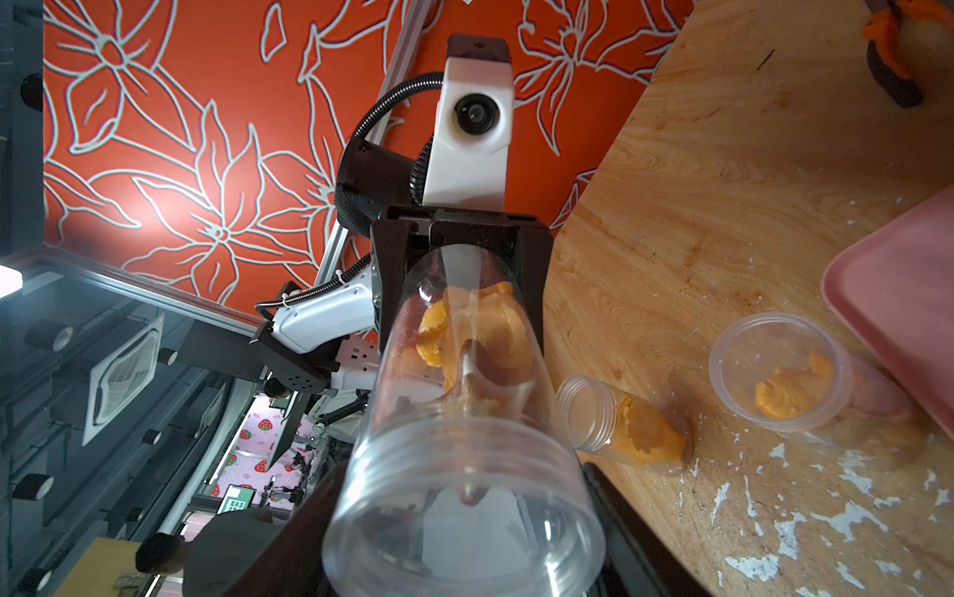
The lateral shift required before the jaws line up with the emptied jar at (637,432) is 16.0 cm right.
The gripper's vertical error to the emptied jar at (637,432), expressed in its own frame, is 16.5 cm down.
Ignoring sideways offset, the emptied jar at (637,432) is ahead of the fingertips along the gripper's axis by 16.7 cm.
